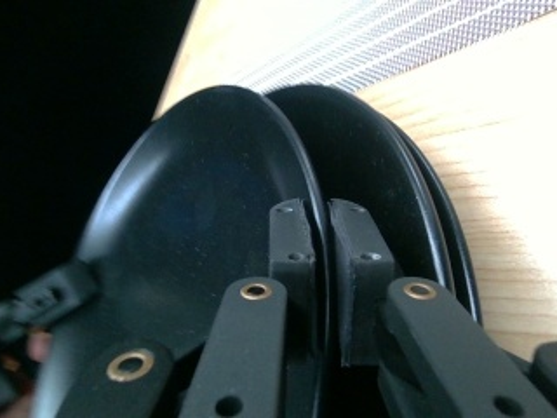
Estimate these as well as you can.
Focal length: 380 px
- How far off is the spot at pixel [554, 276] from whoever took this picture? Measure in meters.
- 0.092 m or so.
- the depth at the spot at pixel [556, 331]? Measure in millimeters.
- About 89 mm.
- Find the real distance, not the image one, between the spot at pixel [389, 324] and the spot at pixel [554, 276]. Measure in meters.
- approx 0.054 m
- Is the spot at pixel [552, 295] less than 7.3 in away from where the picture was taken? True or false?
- True
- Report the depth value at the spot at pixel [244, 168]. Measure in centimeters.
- The spot at pixel [244, 168] sits about 16.1 cm away.
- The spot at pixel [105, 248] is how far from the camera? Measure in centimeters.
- Maybe 22.0 cm.
